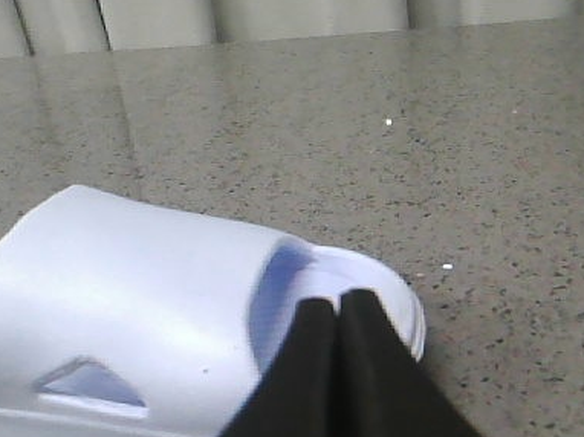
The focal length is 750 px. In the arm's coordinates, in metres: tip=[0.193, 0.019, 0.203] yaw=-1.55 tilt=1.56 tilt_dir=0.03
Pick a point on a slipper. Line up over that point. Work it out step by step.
Slipper: at (86, 352)
Where the gripper would land: below the image
Offset right in the image ≈ -0.076 m
Offset up in the image ≈ 0.073 m
Image right, in the arm's axes = (cos(yaw), sin(yaw)) = (cos(-1.55), sin(-1.55)) = (0.021, -1.000)
Image up, in the arm's axes = (-sin(yaw), cos(yaw)) = (1.000, 0.021)
Move = offset right · image right + offset up · image up = -0.076 · (0.021, -1.000) + 0.073 · (1.000, 0.021) = (0.071, 0.078) m
Goal = tip + move = (0.193, 0.019) + (0.071, 0.078) = (0.264, 0.097) m
Length of the move = √(0.071² + 0.078²) = 0.105 m
Already lined up (within 0.02 m)? 0.105 ≥ 0.02, so no
